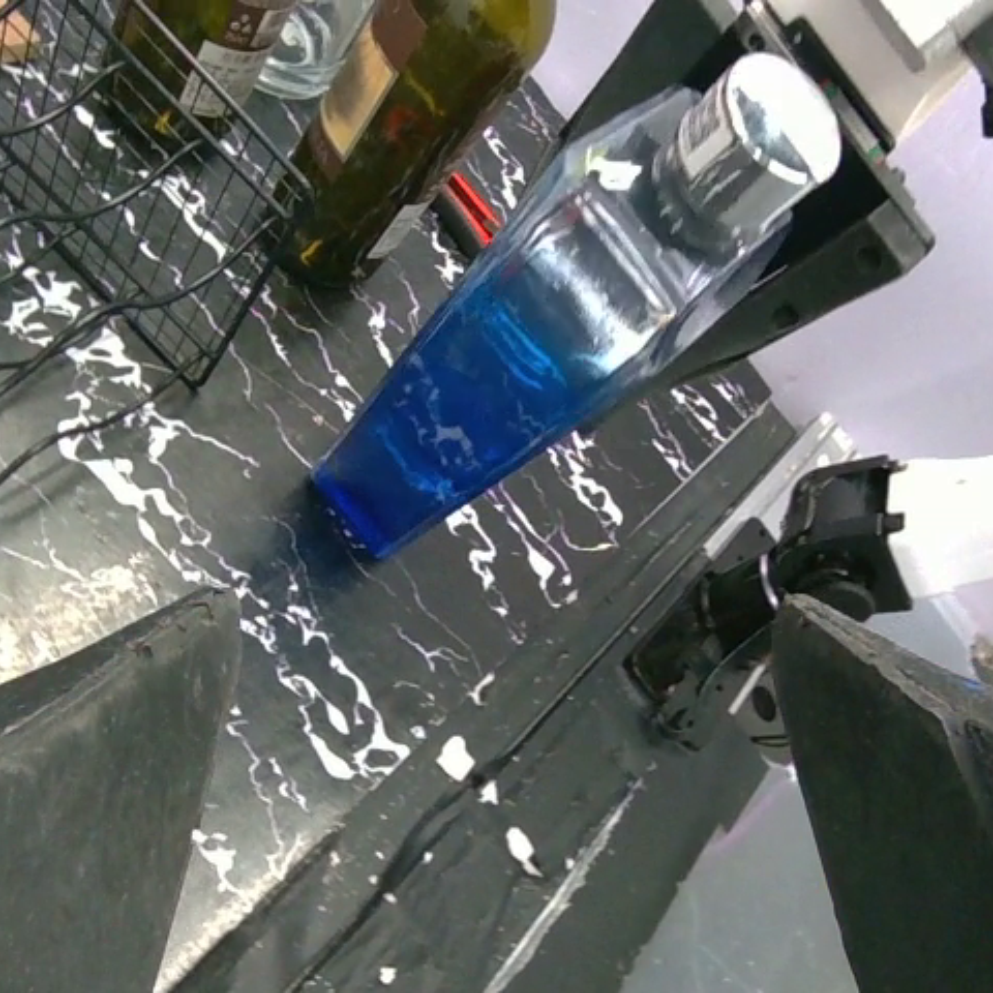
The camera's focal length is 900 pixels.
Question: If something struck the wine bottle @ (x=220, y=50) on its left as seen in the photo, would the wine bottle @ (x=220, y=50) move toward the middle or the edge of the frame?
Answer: the middle

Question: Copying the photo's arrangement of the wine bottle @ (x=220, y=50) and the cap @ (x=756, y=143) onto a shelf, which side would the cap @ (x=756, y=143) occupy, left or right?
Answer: right

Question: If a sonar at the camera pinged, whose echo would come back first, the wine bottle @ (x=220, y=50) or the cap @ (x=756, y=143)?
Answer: the cap

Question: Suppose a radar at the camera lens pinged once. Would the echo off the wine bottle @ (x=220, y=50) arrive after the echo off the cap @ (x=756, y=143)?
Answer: yes

